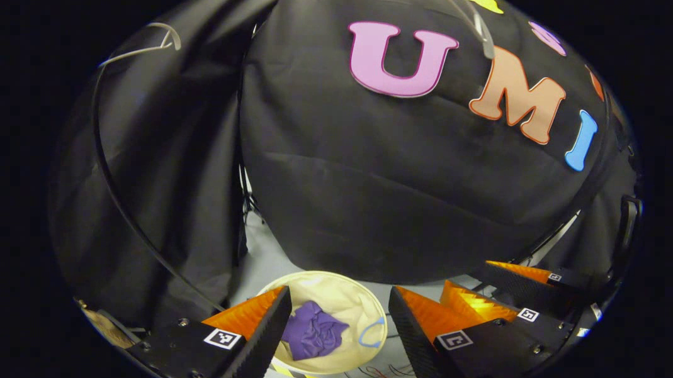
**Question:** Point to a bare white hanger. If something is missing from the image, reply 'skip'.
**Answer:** skip

**Question:** In this image, is the spot at [439, 265] over 95 centimetres away from the camera? Yes or no?
**Answer:** No.

